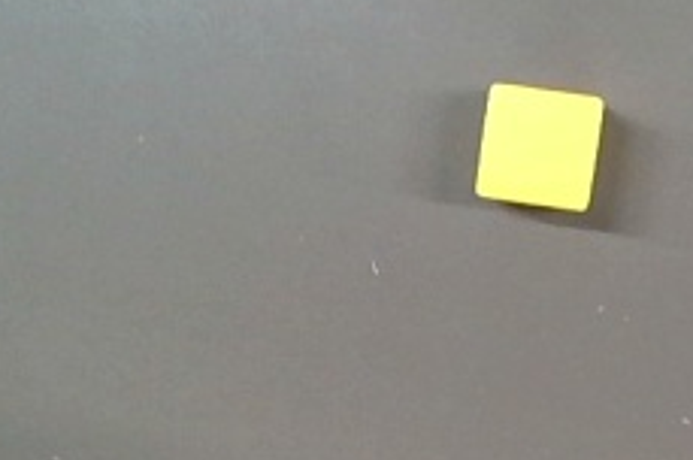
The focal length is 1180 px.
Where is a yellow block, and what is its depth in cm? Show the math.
Position in the image: (540, 131)
Edges: (532, 203), (548, 89)
Size in pixels = √((548 − 532)² + (203 − 89)²) = 115 px
Physical size ≈ 5.0 cm
Distance = focal length × physical size / size in pixels = 1180 × 5.0 / 115 = 51.3 cm
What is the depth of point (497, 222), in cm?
55.7
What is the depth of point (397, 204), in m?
0.559
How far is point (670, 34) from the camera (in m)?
0.536
